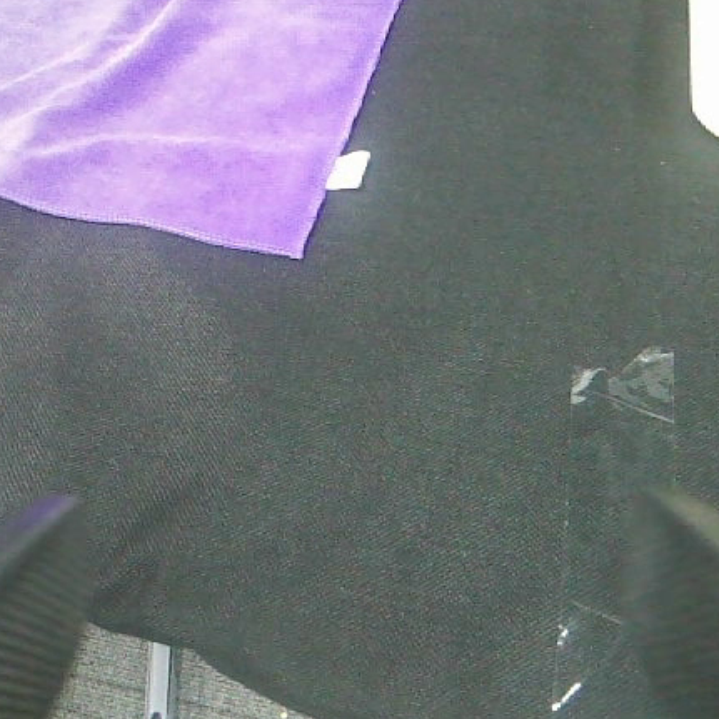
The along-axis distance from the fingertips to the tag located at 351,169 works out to 345mm.
